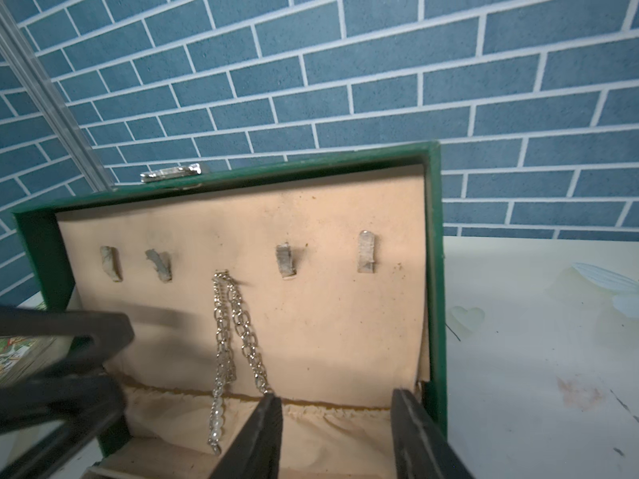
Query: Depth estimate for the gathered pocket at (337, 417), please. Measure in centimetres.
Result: Approx. 14.4 cm
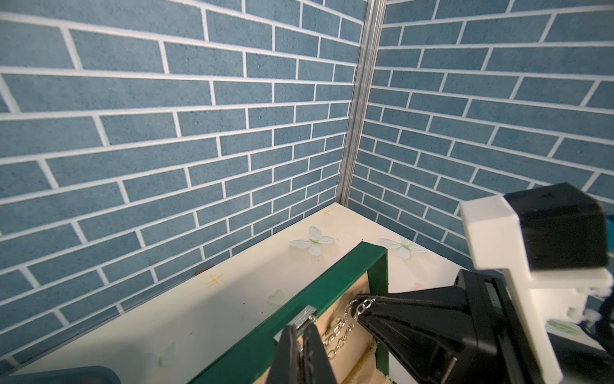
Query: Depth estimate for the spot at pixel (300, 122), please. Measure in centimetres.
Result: Approx. 49.6 cm
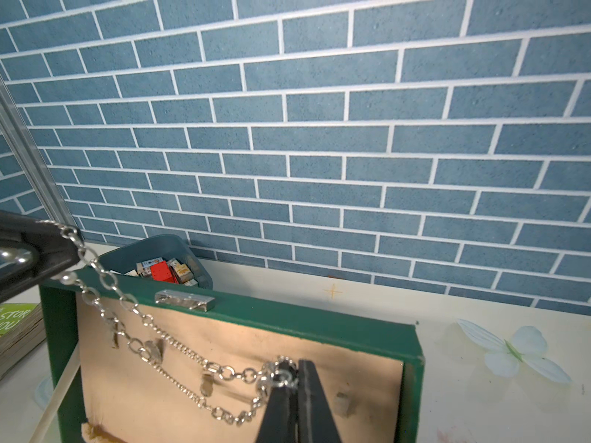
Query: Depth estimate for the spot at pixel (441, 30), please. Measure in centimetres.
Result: Approx. 29.1 cm
